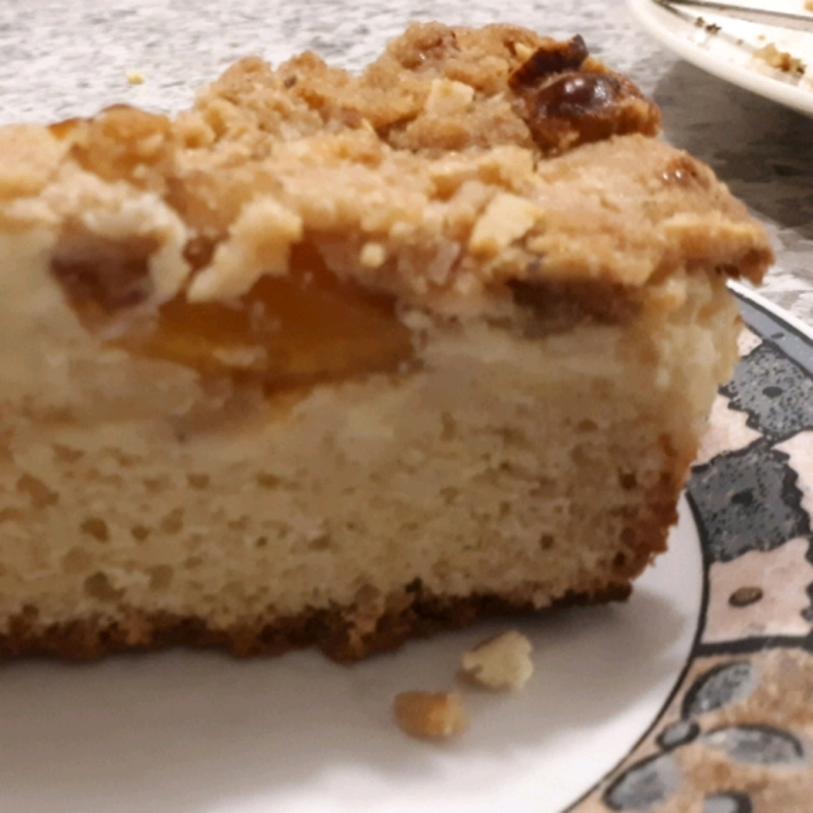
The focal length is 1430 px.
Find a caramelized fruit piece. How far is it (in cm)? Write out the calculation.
Position in the image: (266, 328)
Opposite edges: (79, 315), (409, 334)
Apparent span = √((409 − 79)² + (334 − 315)²) = 331 px
Actual span ≈ 3.1 cm
Distance = focal length × actual span / apparent span = 1430 × 3.1 / 331 = 13.4 cm
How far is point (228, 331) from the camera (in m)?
0.13
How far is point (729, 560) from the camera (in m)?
0.16
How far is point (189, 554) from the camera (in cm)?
14.9
